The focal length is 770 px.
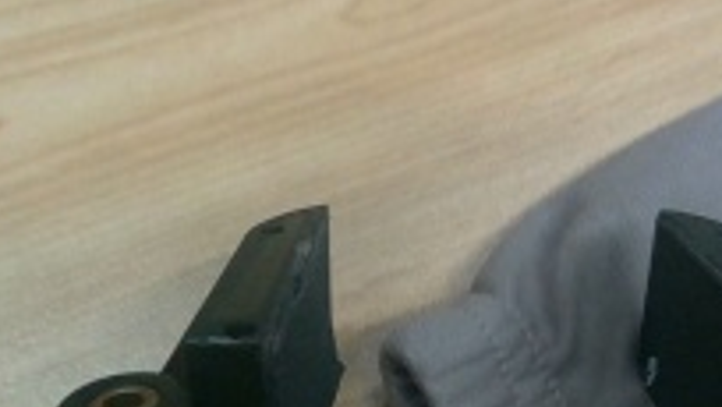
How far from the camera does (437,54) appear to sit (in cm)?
14.6

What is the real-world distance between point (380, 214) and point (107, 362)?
0.05 meters

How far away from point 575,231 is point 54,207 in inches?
3.28

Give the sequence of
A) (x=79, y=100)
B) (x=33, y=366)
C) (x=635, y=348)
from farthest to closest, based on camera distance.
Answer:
(x=79, y=100)
(x=33, y=366)
(x=635, y=348)

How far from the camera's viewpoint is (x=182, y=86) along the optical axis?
14.2cm

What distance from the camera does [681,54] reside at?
14.6 cm

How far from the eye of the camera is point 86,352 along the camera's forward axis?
0.12 m

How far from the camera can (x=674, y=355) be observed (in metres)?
0.09

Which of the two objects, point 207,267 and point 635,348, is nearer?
point 635,348

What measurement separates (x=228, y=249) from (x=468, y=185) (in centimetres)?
4.2

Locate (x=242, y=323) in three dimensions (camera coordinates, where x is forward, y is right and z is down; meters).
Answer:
(0.074, -0.011, 0.012)

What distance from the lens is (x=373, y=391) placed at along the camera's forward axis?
0.11m

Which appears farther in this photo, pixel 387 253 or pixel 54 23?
pixel 54 23

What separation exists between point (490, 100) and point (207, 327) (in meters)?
0.08

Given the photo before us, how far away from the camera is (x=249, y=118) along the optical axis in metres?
0.14

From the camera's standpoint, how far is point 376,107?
0.458 feet

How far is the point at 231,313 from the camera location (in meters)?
0.08

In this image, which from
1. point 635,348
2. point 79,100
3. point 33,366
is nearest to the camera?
point 635,348

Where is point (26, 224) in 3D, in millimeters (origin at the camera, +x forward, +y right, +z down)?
(128, -54, 4)

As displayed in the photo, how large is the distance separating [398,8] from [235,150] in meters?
0.04

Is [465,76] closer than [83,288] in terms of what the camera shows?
No

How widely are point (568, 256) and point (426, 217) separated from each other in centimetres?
3.0

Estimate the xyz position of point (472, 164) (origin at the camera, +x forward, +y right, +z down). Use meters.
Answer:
(0.134, 0.020, -0.007)
